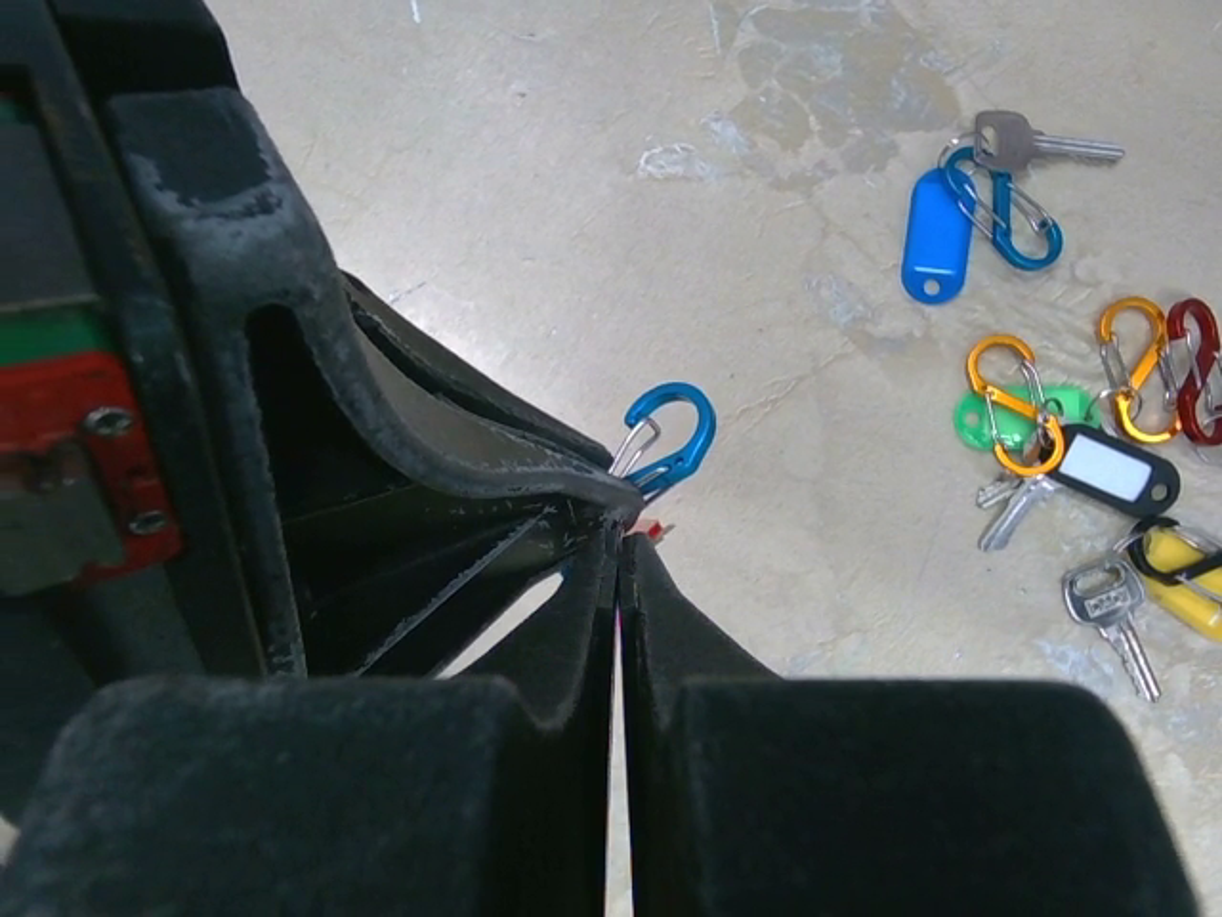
Planning a pinch grasp on the blue tag at 940,228: how wide is it? 0.022 metres.
How long do you think the blue tag at 940,228 is? 0.043 metres.
What's the z-distance of the blue tag at 940,228 from the camera? 0.265 metres.
